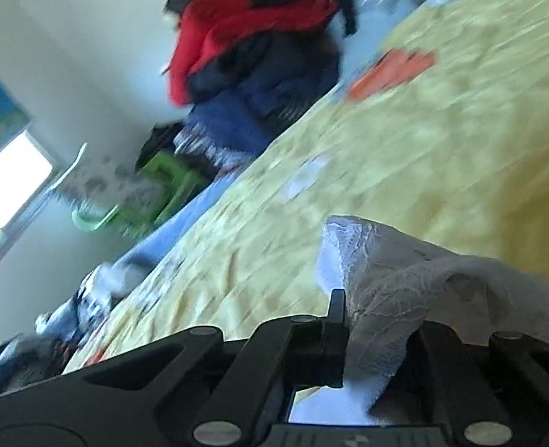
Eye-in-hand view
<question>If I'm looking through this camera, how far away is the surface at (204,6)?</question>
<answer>1.34 m from the camera.</answer>
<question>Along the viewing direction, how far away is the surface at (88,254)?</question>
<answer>The surface at (88,254) sits about 2.32 m away.</answer>
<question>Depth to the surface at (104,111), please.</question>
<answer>Looks like 2.70 m.</answer>
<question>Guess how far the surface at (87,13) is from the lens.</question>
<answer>Depth: 2.33 m.</answer>
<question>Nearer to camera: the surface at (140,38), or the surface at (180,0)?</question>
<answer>The closer one is the surface at (180,0).</answer>
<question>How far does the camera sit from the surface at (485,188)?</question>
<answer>I'd estimate 0.21 m.</answer>
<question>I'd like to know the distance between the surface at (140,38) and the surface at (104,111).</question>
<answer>Estimated: 0.59 m.</answer>
